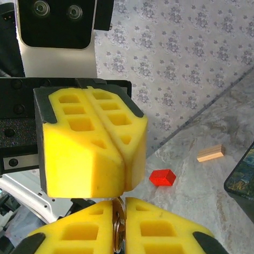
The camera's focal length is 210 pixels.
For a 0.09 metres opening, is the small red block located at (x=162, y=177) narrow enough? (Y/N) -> Y.
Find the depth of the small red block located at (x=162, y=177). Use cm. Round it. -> About 52 centimetres from the camera.
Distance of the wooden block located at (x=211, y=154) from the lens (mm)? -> About 483 millimetres from the camera.
